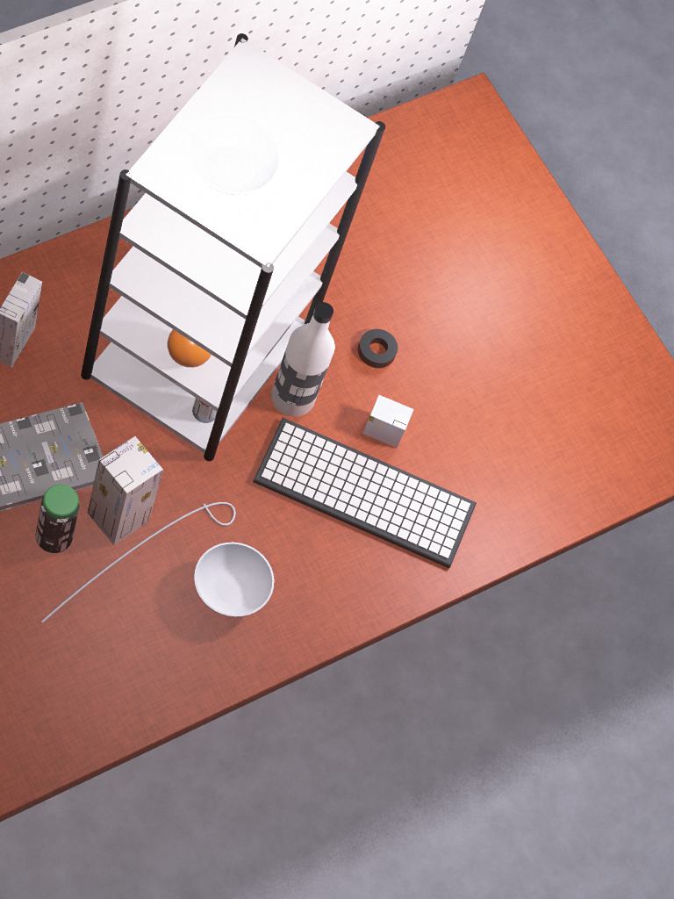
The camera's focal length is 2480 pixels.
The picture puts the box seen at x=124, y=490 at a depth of 386 cm.
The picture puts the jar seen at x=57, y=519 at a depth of 389 cm.
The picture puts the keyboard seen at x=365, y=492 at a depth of 415 cm.
